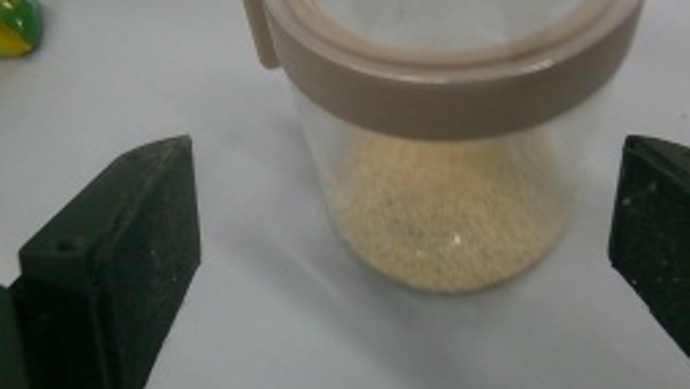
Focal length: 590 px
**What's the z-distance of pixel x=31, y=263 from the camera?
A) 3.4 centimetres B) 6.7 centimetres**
B) 6.7 centimetres

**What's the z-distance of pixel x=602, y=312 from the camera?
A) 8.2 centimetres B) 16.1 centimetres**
B) 16.1 centimetres

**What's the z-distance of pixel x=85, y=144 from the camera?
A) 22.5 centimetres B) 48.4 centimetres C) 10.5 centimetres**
A) 22.5 centimetres

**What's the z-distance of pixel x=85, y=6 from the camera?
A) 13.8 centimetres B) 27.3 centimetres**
B) 27.3 centimetres

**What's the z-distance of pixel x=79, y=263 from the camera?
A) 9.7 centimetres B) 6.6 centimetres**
B) 6.6 centimetres

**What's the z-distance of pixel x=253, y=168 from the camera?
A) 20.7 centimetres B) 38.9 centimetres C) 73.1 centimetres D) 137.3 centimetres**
A) 20.7 centimetres

